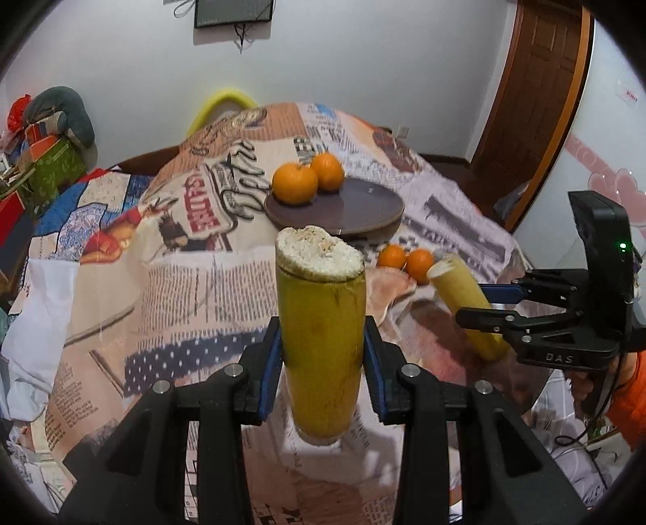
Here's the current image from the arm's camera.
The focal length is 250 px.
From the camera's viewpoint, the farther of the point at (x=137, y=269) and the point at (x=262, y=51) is the point at (x=262, y=51).
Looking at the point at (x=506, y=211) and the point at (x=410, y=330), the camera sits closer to the point at (x=410, y=330).
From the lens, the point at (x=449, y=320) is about 9.1 inches away.
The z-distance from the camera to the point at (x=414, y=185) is 16.8 inches.
